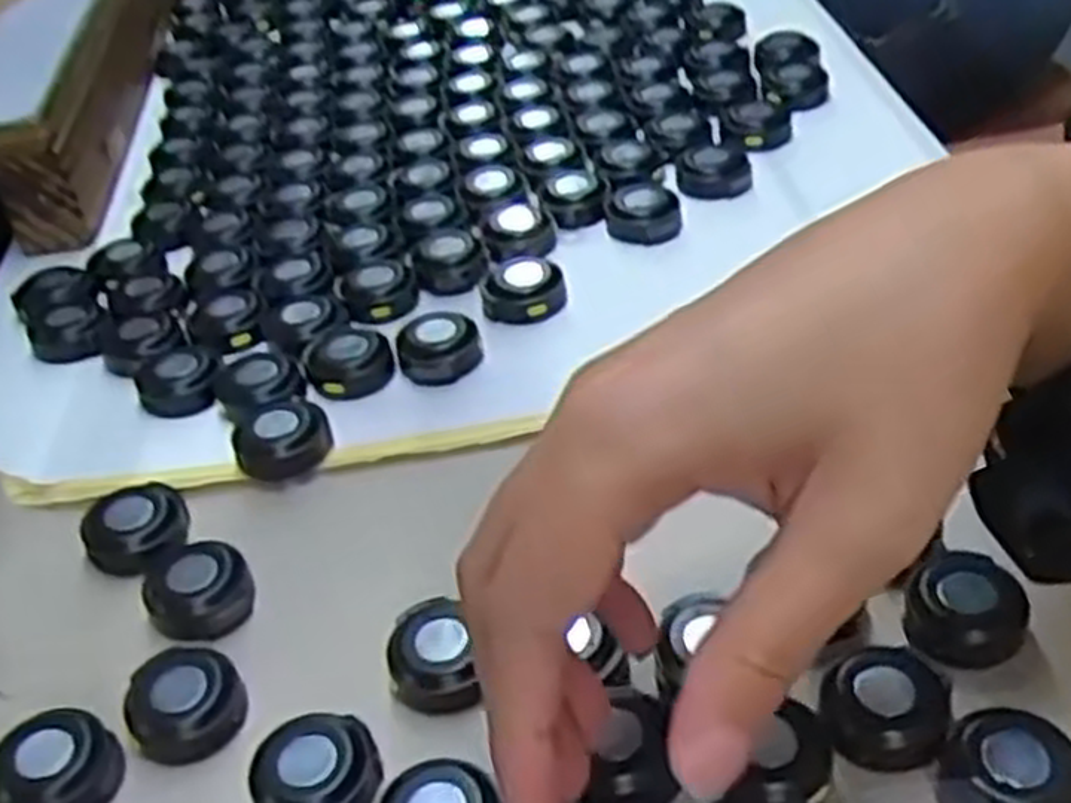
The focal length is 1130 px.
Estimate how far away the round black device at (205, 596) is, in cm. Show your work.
Edges: (142, 590), (255, 590)
Physical span ~ 3.2 cm
Span in pixels = 255 - 142 = 113 px
Distance = focal length * physical span / span in pixels = 1130 * 3.2 / 113 = 32.0 cm
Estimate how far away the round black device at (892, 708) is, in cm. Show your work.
Edges: (818, 708), (950, 708)
Physical span ~ 3.1 cm
Span in pixels = 950 - 818 = 132 px
Distance = focal length * physical span / span in pixels = 1130 * 3.1 / 132 = 26.5 cm
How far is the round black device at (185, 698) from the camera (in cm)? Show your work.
Edges: (123, 704), (248, 704)
Physical span ~ 3.3 cm
Span in pixels = 248 - 123 = 125 px
Distance = focal length * physical span / span in pixels = 1130 * 3.3 / 125 = 29.8 cm
